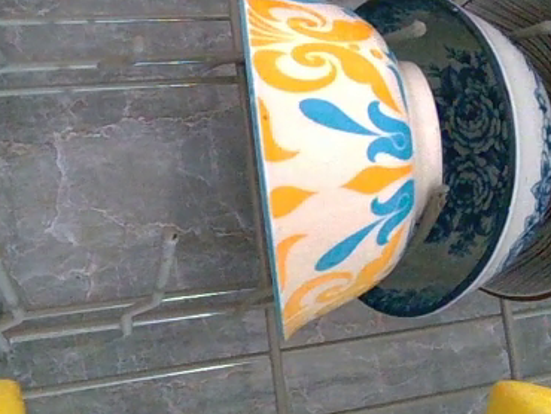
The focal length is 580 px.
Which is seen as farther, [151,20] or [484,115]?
[151,20]

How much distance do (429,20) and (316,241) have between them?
83 millimetres

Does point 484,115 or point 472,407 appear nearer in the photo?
point 484,115

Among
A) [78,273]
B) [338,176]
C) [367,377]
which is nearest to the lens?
[338,176]

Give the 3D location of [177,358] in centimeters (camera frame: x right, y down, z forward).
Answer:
(-4.4, 6.8, 26.1)

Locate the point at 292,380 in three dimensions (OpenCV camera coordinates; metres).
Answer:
(0.008, 0.080, 0.273)

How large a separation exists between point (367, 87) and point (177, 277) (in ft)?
0.47

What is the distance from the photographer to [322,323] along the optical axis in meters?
0.28

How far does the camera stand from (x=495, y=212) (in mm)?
168

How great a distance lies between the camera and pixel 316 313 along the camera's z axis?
0.17 metres

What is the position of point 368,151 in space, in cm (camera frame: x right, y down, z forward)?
(2.4, -1.5, 15.4)

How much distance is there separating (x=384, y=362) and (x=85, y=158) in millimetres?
171

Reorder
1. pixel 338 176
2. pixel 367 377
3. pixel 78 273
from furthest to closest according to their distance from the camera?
1. pixel 367 377
2. pixel 78 273
3. pixel 338 176

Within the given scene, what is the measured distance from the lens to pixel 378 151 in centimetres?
15.6

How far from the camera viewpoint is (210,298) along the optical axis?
10.55 inches

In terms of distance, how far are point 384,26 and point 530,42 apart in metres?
0.05

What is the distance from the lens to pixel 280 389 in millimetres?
239

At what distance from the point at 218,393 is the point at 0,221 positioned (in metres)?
0.12

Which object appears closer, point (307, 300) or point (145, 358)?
point (307, 300)

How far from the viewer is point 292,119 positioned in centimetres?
14.5

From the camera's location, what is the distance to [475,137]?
0.17 m

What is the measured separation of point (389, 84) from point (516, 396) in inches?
3.81

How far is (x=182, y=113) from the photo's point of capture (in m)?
0.27
